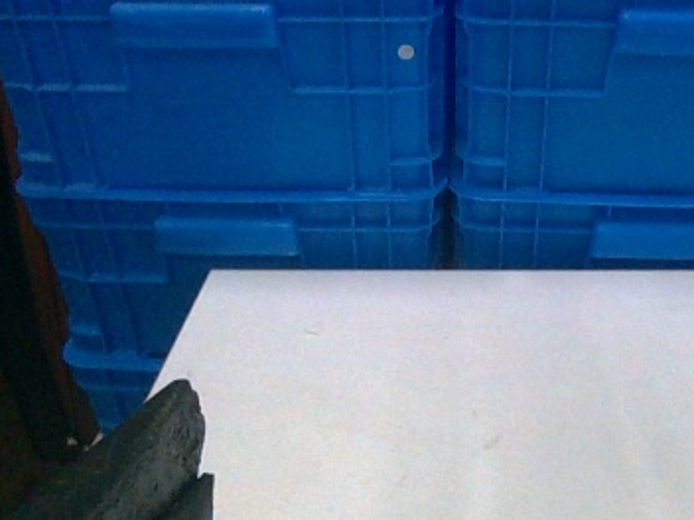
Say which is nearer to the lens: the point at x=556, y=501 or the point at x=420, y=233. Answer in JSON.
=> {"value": "point at x=556, y=501"}
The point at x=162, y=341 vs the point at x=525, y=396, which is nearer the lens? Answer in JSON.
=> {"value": "point at x=525, y=396"}
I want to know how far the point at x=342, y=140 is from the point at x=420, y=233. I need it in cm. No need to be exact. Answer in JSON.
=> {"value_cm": 9}
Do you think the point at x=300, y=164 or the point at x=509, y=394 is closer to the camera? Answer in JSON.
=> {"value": "point at x=509, y=394"}
